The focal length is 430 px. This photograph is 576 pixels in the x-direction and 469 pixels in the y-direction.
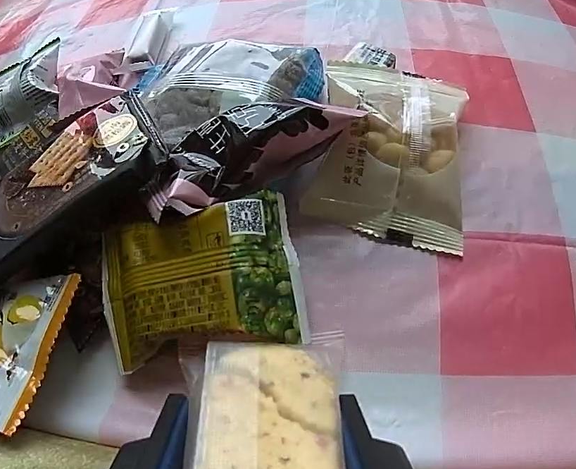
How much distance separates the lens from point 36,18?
0.30m

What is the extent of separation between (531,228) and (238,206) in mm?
114

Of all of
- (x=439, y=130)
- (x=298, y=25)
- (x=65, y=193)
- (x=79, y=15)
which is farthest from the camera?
(x=79, y=15)

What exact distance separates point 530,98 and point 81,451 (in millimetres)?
247

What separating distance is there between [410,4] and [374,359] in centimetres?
21.1

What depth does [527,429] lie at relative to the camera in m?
0.12

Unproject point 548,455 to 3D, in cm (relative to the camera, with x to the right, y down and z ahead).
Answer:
(8.9, 6.9, 11.1)

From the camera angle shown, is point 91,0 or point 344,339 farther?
point 91,0

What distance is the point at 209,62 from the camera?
18.6 cm

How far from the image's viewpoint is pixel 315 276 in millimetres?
153

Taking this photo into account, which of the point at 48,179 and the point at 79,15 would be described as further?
the point at 79,15

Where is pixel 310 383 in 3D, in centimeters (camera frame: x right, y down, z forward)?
(0.6, 3.9, 11.0)

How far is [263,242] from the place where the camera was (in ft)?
0.45

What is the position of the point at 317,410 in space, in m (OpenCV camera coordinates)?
(0.008, 0.044, 0.103)

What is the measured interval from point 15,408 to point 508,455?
161mm

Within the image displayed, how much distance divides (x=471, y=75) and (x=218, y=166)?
5.54 inches

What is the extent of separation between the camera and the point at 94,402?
0.443 ft

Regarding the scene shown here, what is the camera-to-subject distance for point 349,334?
5.58 inches

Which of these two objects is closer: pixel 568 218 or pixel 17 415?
pixel 17 415

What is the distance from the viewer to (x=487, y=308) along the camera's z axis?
14.1 centimetres

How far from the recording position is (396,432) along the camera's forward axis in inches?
4.83

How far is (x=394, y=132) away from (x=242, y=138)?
0.06m

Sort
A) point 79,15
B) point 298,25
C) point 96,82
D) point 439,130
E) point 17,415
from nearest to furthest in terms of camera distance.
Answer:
point 17,415
point 439,130
point 96,82
point 298,25
point 79,15
